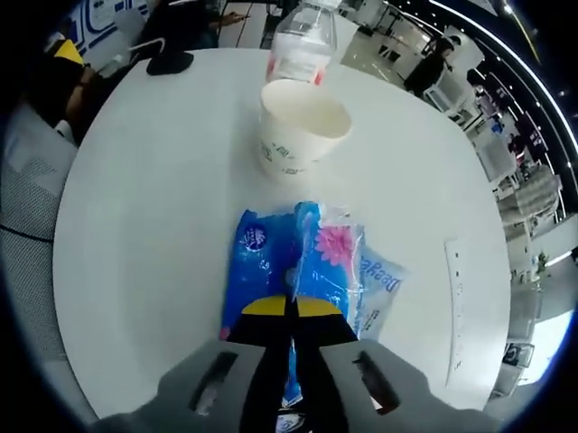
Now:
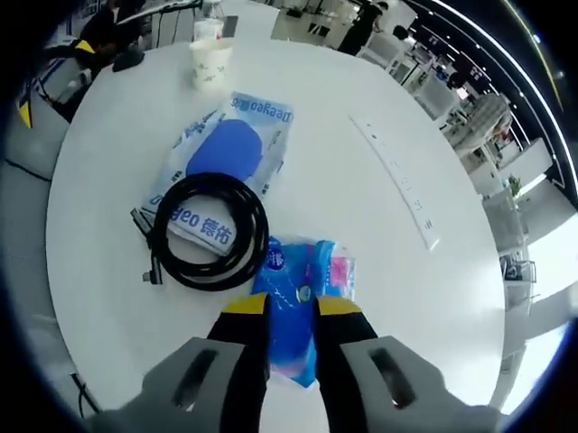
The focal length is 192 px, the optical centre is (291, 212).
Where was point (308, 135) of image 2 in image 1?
[402, 293]
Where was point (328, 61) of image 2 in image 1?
[424, 125]
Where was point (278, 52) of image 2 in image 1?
[375, 101]
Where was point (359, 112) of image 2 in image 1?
[452, 229]
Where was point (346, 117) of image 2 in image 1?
[441, 245]
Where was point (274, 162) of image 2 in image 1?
hidden
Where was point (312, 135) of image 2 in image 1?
[405, 292]
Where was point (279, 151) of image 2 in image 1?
hidden
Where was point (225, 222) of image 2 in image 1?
[290, 417]
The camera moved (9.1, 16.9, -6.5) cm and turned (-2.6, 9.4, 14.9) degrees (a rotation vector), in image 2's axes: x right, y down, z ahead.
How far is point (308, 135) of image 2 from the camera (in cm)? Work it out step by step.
Match in image 1: (402, 293)
Lens distortion: too large to triangulate
Depth by eye ≈ 27.0 cm
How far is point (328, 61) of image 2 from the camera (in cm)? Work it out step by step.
Match in image 1: (424, 125)
Lens distortion: too large to triangulate
Depth by eye ≈ 46.3 cm
